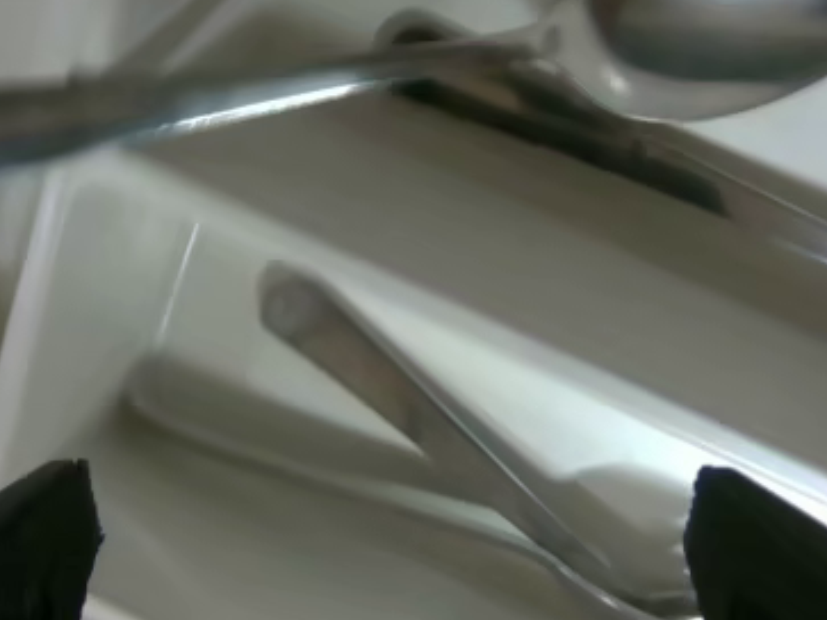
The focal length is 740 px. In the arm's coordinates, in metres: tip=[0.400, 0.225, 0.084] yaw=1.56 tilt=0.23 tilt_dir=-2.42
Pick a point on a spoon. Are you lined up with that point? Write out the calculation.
Spoon: at (727, 3)
Going straight down, the gripper lands at: (443, 286)
Offset right in the picture ≈ 0.055 m
Offset up in the picture ≈ 0.065 m
Picture right, in the arm's axes = (cos(yaw), sin(yaw)) = (cos(1.56), sin(1.56)) = (0.011, 1.000)
Picture up, in the arm's axes = (-sin(yaw), cos(yaw)) = (-1.000, 0.011)
Move = offset right × picture right + offset up × picture up = 0.055 × (0.011, 1.000) + 0.065 × (-1.000, 0.011) = (-0.064, 0.056) m
New position = tip + move = (0.400, 0.225) + (-0.064, 0.056) = (0.336, 0.281) m
Length of the move = √((-0.064)² + 0.056²) = 0.085 m
Lined up (within 0.02 m)? 0.085 ≥ 0.02, so no
